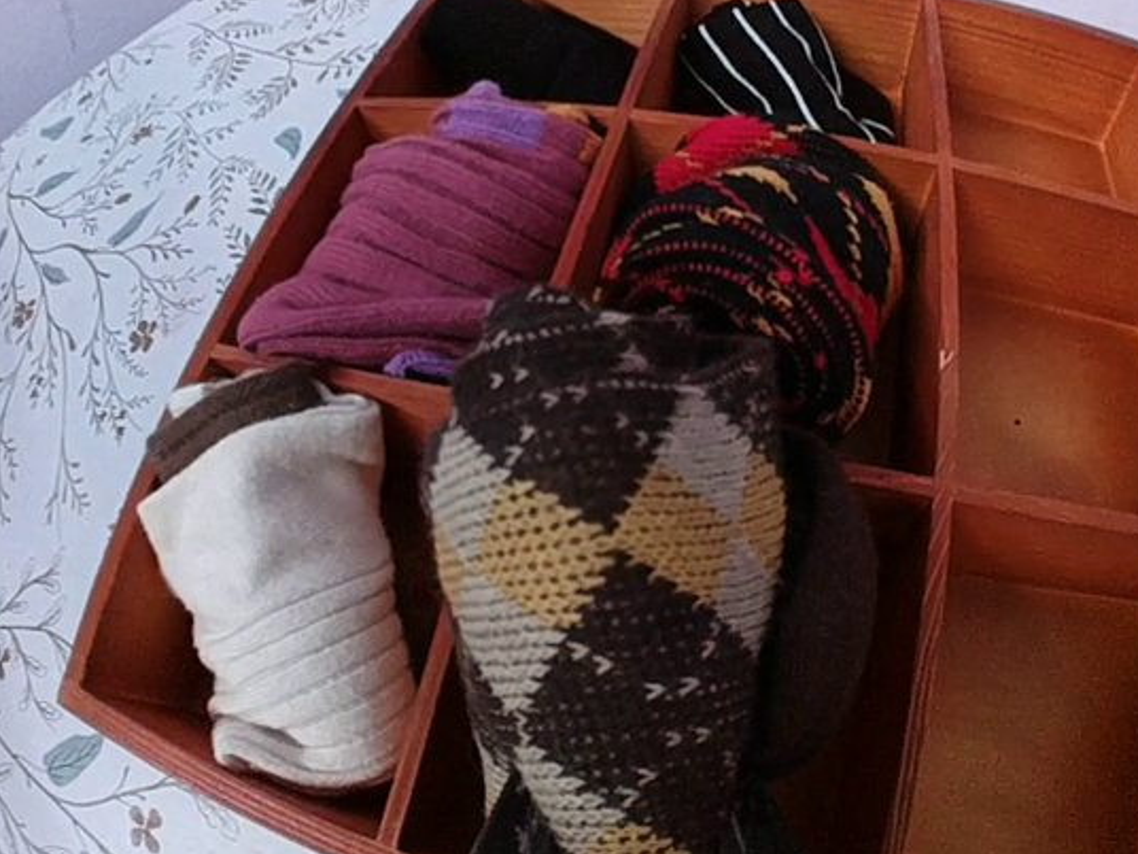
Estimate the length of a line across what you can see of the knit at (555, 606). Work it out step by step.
Physical size ≈ 3.7 cm
Opposite edges: (442, 586), (761, 644)
Apparent size = √((761 − 442)² + (644 − 586)²) = 324 px
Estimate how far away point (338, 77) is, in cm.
27.7
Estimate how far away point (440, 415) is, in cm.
14.5
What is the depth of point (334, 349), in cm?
14.2
